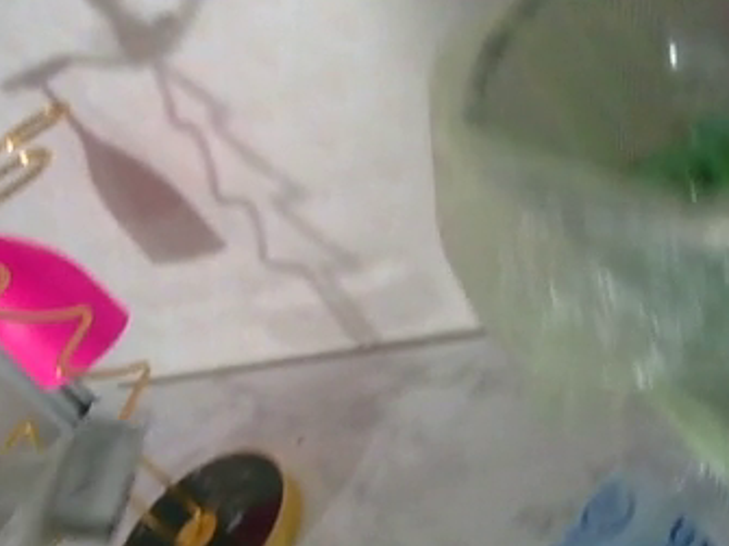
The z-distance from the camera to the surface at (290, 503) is 60.4cm.
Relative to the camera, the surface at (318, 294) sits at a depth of 71.2cm.
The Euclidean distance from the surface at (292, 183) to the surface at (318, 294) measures 11.4cm.
